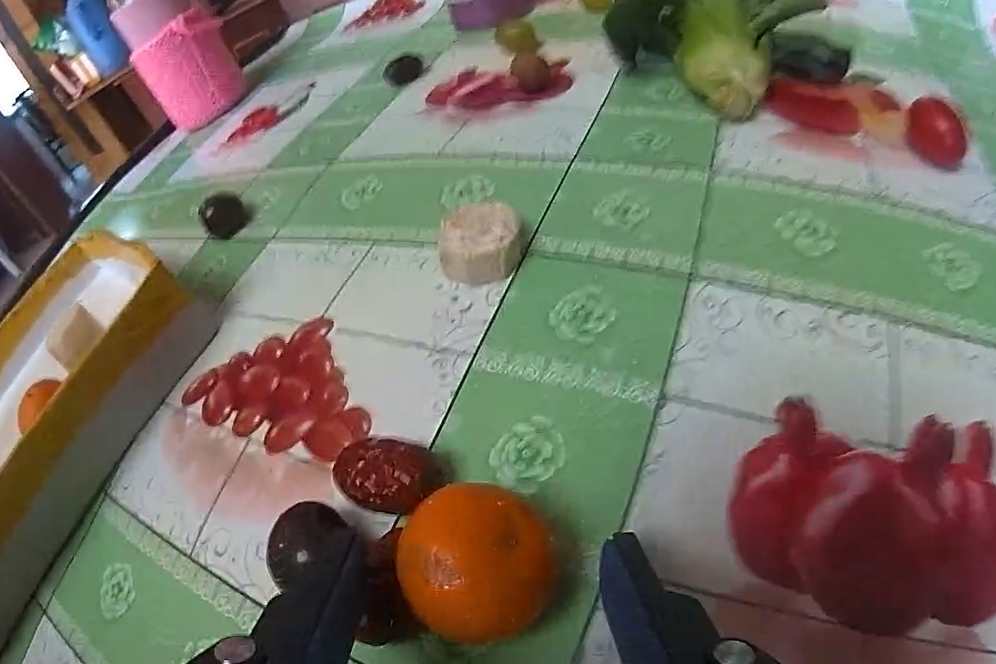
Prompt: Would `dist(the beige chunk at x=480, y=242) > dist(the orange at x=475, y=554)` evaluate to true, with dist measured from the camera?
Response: yes

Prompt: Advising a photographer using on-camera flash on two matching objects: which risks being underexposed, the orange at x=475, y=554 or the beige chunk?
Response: the beige chunk

